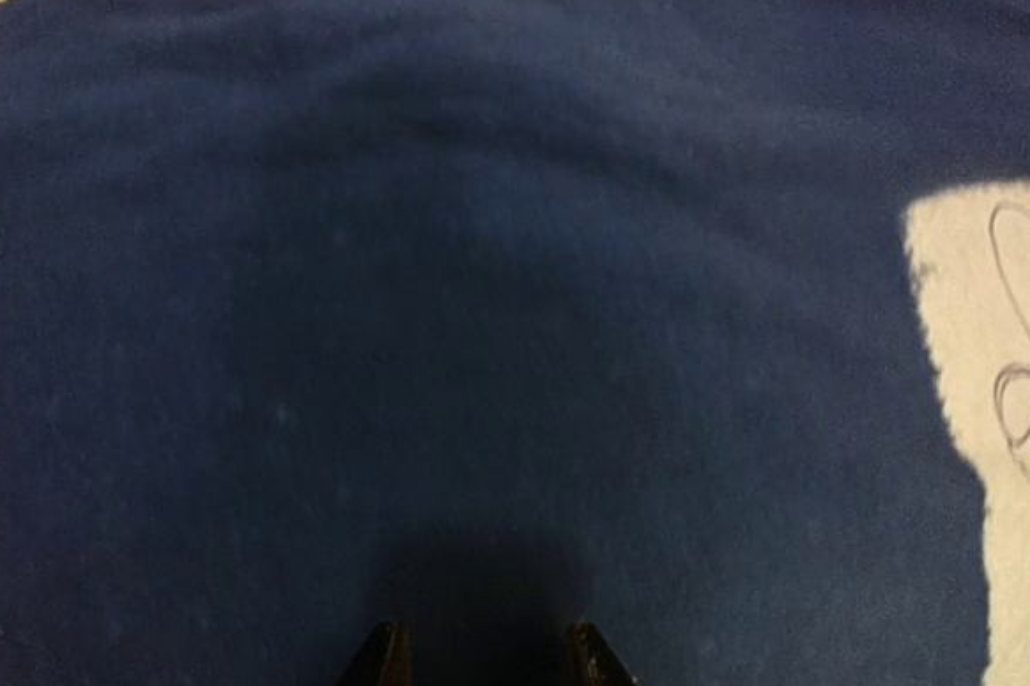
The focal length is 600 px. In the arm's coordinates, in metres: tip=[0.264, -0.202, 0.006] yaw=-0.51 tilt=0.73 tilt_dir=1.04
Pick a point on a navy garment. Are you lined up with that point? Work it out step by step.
Navy garment: at (430, 278)
Spot straight below the gripper: (485, 651)
Error right in the image ≈ -0.011 m
Error up in the image ≈ 0.067 m
Image right, in the arm's axes = (cos(yaw), sin(yaw)) = (cos(-0.51), sin(-0.51)) = (0.873, -0.488)
Image up, in the arm's axes = (-sin(yaw), cos(yaw)) = (0.488, 0.873)
Move = error right * image right + error up * image up = -0.011 * (0.873, -0.488) + 0.067 * (0.488, 0.873) = (0.023, 0.064) m
Goal = tip + move = (0.264, -0.202) + (0.023, 0.064) = (0.287, -0.138) m
Length of the move = sqrt(0.023^2 + 0.064^2) = 0.068 m
Lined up (within 0.02 m)? 0.068 >= 0.02, so no
